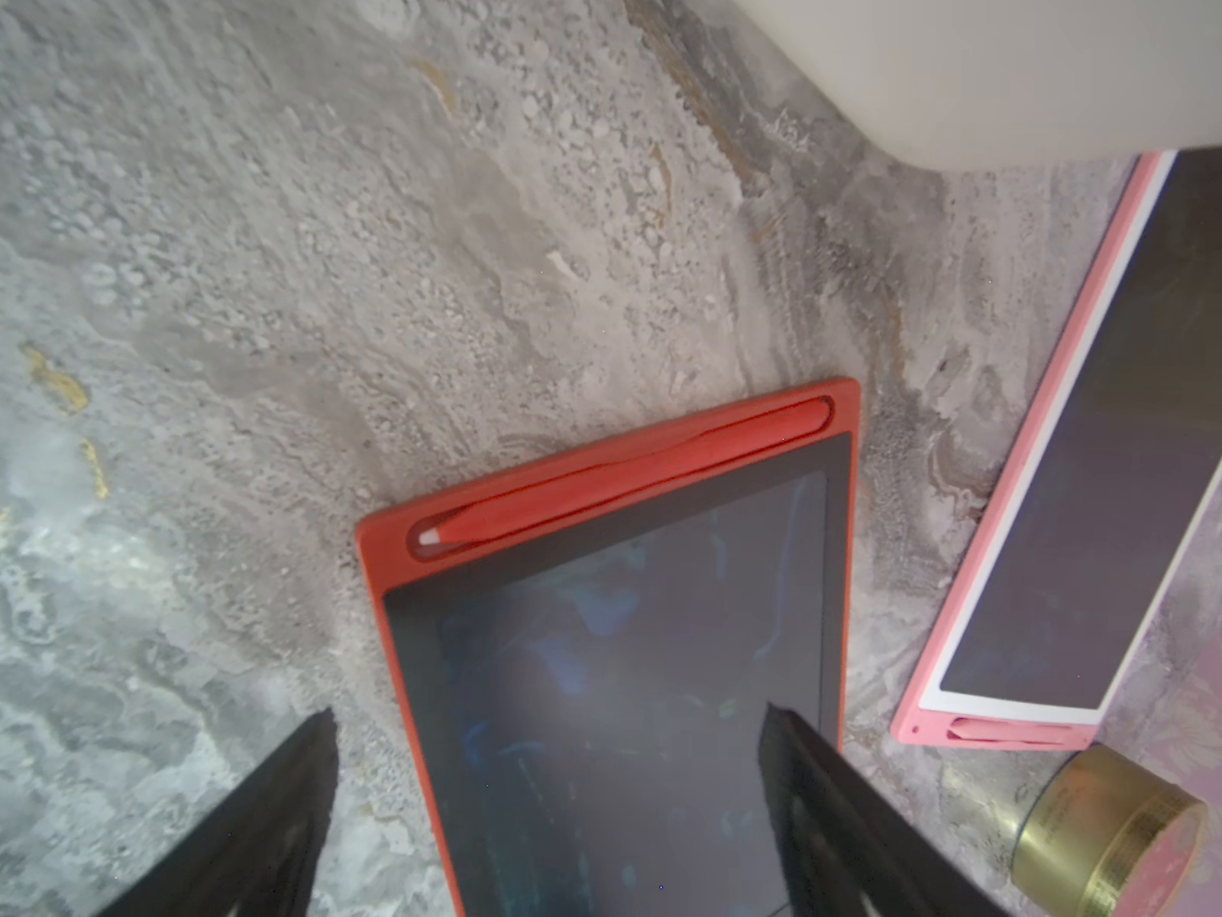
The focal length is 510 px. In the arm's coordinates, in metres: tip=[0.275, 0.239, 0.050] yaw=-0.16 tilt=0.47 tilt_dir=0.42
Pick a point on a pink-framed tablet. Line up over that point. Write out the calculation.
Pink-framed tablet: at (1138, 409)
Where the gripper would land: (496, 644)
Gap right in the image ≈ 0.286 m
Gap up in the image ≈ 0.041 m
Image right, in the arm's axes = (cos(yaw), sin(yaw)) = (cos(-0.16), sin(-0.16)) = (0.987, -0.159)
Image up, in the arm's axes = (-sin(yaw), cos(yaw)) = (0.159, 0.987)
Move = gap right * image right + gap up * image up = 0.286 * (0.987, -0.159) + 0.041 * (0.159, 0.987) = (0.289, -0.005) m
Goal = tip + move = (0.275, 0.239) + (0.289, -0.005) = (0.564, 0.234) m
Length of the move = sqrt(0.289^2 + (-0.005)^2) = 0.289 m
Lined up before the move (within 0.02 m)? 0.289 >= 0.02, so no
